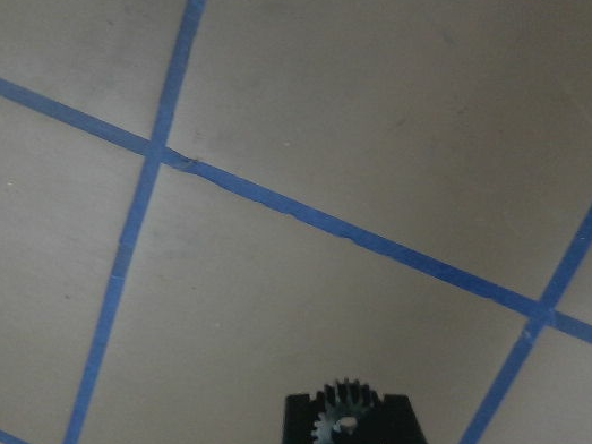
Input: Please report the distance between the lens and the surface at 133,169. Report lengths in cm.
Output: 31.9cm.
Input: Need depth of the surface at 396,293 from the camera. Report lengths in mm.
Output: Estimated at 306mm.
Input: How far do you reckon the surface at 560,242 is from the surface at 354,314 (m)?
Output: Roughly 0.121m in a straight line.
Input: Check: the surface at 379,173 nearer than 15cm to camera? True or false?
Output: false
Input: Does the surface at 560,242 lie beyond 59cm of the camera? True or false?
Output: false
